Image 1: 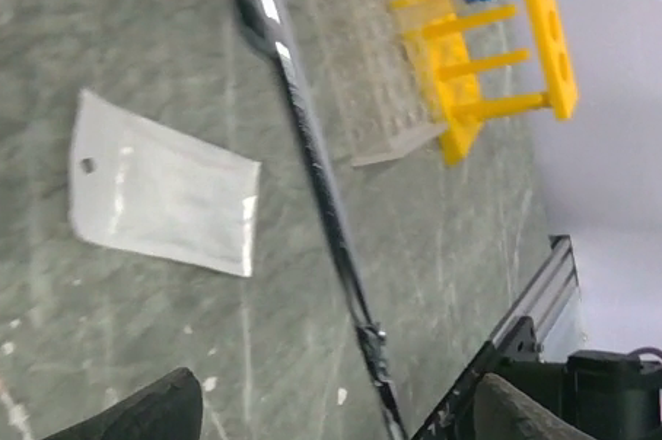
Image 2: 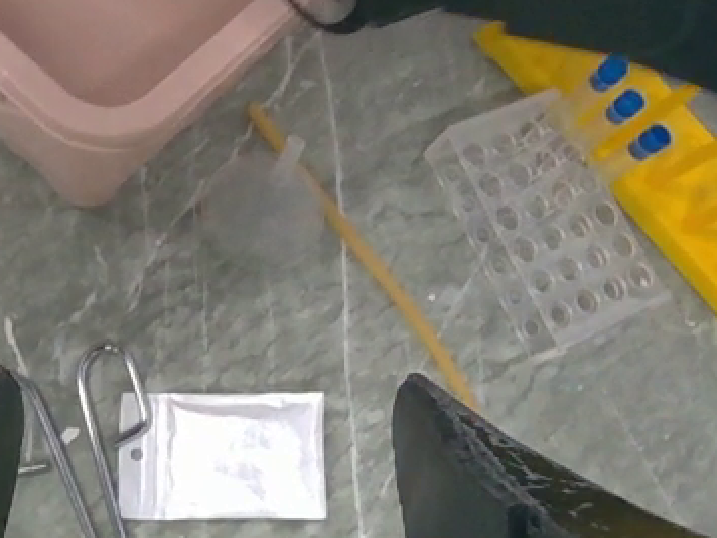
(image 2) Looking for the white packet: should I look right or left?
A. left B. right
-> A
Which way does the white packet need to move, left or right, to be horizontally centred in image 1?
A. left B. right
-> B
